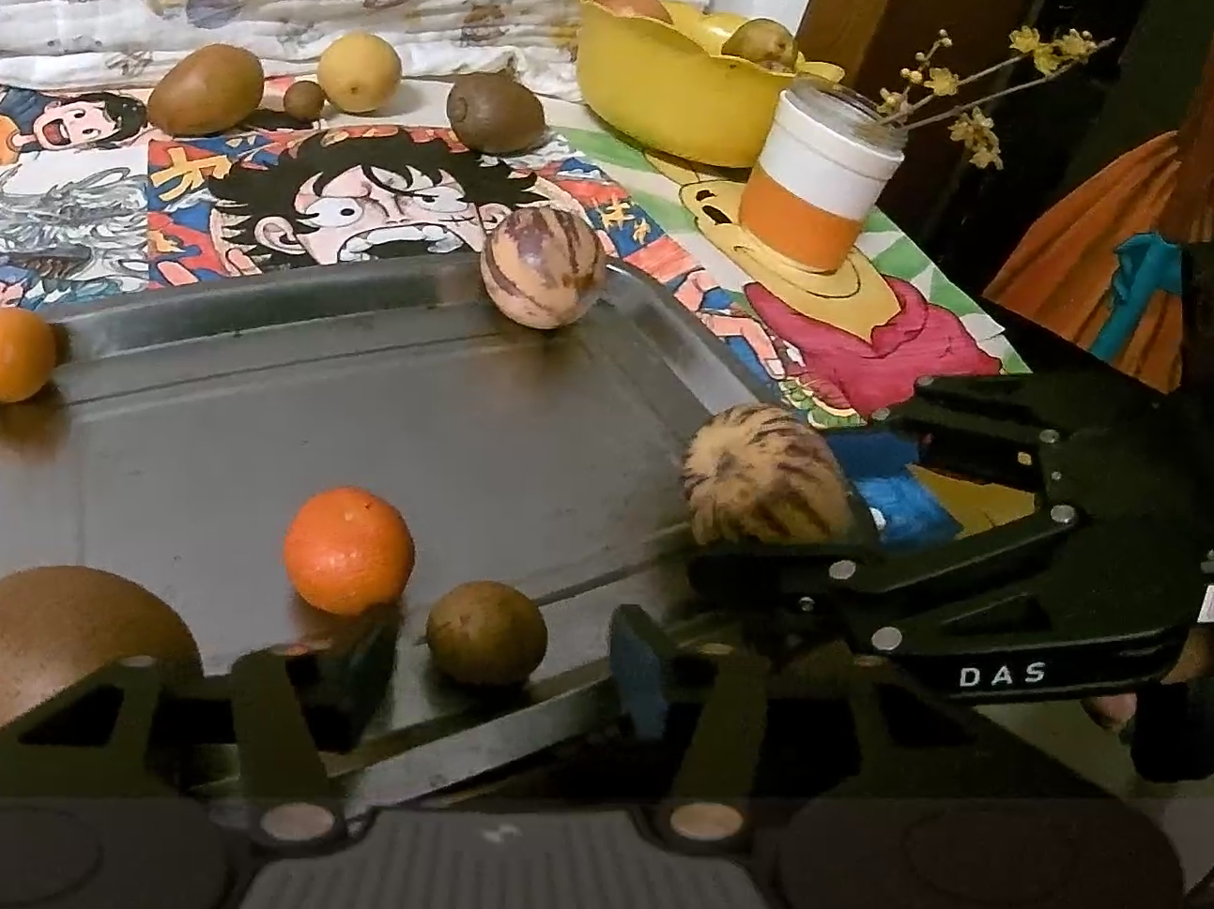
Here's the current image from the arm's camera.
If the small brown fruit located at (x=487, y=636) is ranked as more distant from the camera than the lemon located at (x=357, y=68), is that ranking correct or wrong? wrong
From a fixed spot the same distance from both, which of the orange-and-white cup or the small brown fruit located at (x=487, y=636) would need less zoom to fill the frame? the orange-and-white cup
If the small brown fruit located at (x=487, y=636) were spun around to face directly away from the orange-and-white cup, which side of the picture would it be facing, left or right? left
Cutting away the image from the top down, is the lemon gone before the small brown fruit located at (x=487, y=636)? yes
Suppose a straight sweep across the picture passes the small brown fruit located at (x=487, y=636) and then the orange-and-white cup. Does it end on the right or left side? right
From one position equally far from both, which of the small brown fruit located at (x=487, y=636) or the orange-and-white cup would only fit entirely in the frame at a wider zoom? the orange-and-white cup
